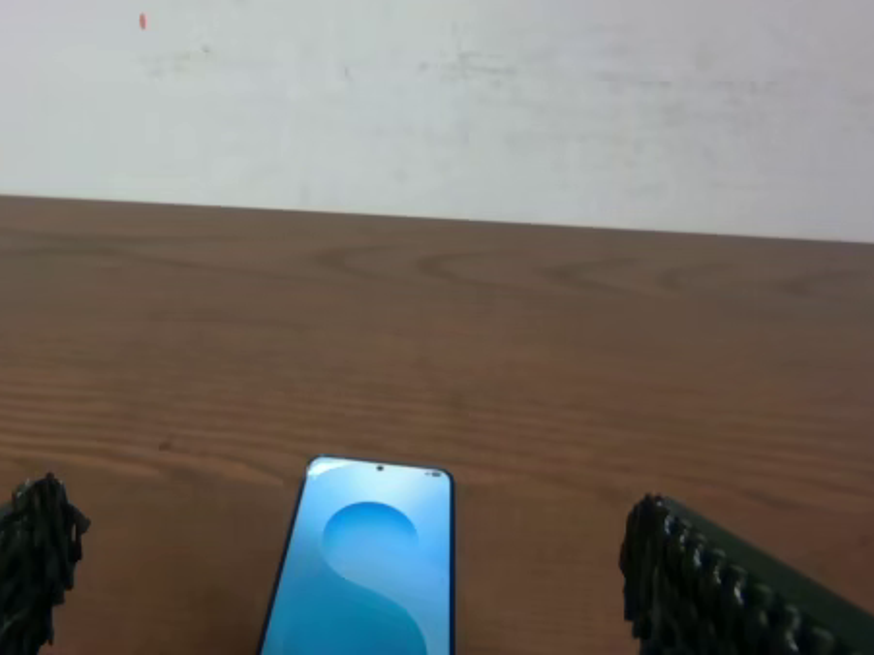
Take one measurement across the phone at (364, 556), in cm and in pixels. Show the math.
Physical size ~ 7.4 cm
Edges: (283, 556), (452, 556)
Size in the image = 452 - 283 = 169 px
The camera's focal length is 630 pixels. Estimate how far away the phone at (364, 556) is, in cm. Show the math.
Depth = focal length * physical size / size in the image = 630 * 7.4 / 169 = 27.6 cm
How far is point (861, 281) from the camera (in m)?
0.55
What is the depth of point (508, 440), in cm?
35.4
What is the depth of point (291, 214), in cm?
61.1
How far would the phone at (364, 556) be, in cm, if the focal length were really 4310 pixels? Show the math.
Depth = focal length * physical size / size in the image = 4310 * 7.4 / 169 = 188.7 cm
